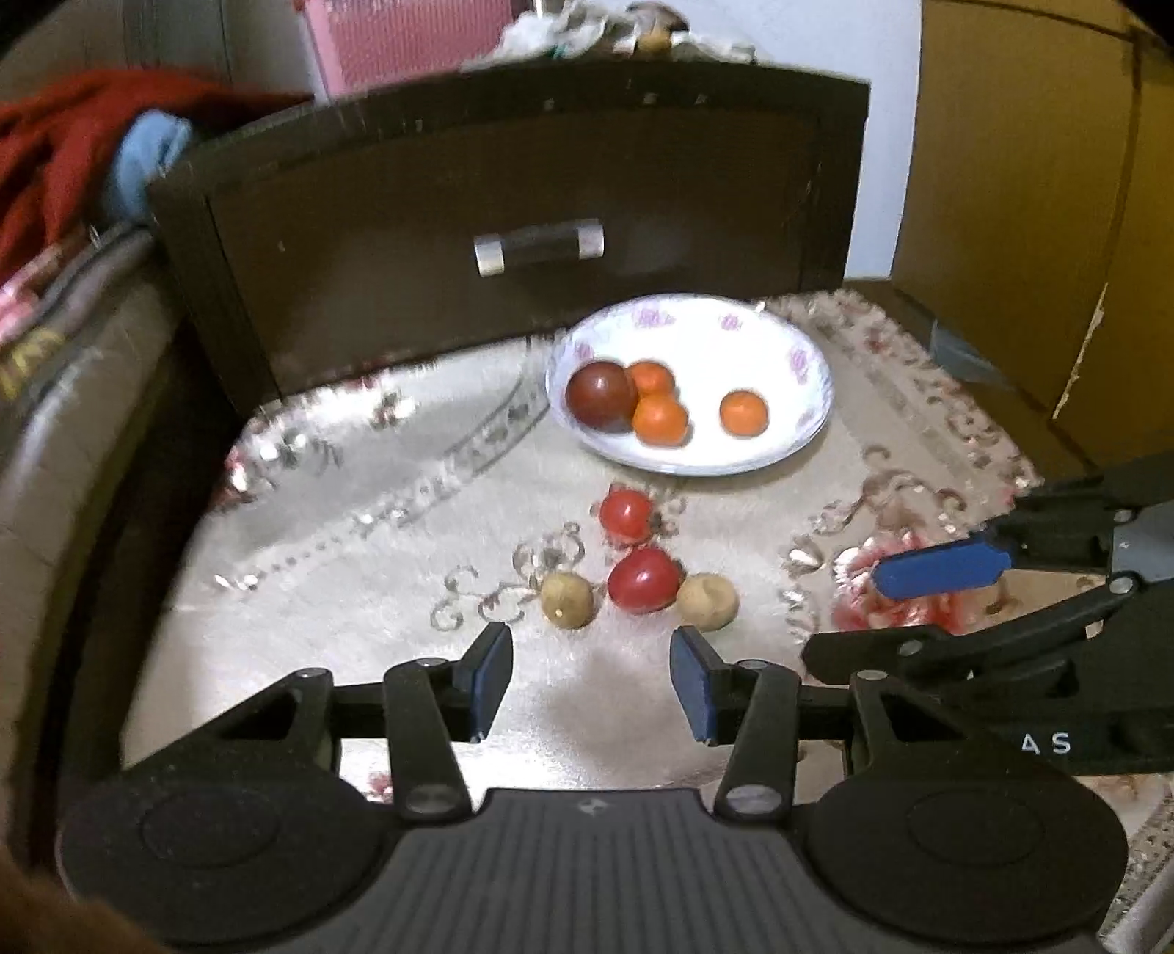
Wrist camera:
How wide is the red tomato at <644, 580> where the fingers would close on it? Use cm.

approx. 3.2 cm

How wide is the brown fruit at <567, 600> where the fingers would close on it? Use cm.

approx. 2.5 cm

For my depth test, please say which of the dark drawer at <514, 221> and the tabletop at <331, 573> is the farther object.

the dark drawer

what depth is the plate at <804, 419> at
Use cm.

approx. 30.9 cm

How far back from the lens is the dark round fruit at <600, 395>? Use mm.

approx. 306 mm

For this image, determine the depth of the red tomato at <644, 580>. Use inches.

approx. 9.8 in

